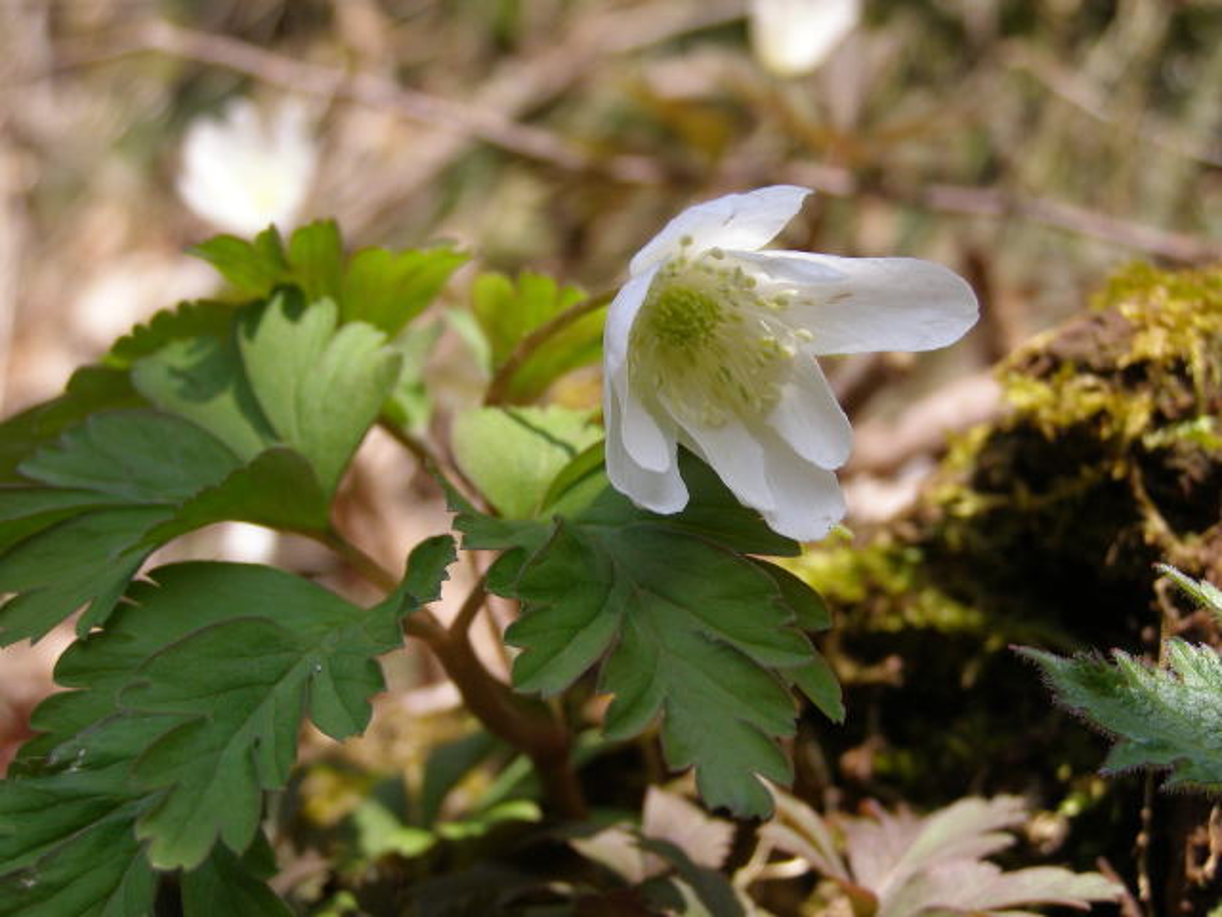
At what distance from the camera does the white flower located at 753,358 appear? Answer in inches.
Maybe 5.0 in.
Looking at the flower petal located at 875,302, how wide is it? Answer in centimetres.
Something like 0.7 cm.
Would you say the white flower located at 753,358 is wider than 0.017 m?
Yes.
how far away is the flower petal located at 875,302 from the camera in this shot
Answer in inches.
That's 4.9 in.
